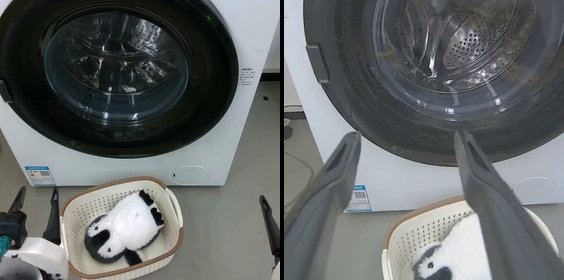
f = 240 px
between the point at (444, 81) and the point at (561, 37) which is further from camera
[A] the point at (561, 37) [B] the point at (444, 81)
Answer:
[B] the point at (444, 81)
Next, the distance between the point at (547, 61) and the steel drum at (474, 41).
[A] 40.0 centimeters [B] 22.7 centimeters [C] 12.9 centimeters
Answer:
[C] 12.9 centimeters
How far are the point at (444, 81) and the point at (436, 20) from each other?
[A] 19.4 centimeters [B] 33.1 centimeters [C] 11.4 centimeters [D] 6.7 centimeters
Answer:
[C] 11.4 centimeters
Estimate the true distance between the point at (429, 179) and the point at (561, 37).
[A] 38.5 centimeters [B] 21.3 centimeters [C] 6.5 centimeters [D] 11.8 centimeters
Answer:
[A] 38.5 centimeters
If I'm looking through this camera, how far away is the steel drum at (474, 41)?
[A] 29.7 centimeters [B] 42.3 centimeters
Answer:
[B] 42.3 centimeters
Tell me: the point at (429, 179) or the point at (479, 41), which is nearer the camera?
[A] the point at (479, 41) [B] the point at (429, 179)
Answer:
[A] the point at (479, 41)
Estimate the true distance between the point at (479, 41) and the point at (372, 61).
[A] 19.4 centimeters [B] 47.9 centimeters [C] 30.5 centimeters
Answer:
[A] 19.4 centimeters
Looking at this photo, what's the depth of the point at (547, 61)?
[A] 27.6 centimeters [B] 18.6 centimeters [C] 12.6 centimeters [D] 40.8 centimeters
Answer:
[D] 40.8 centimeters
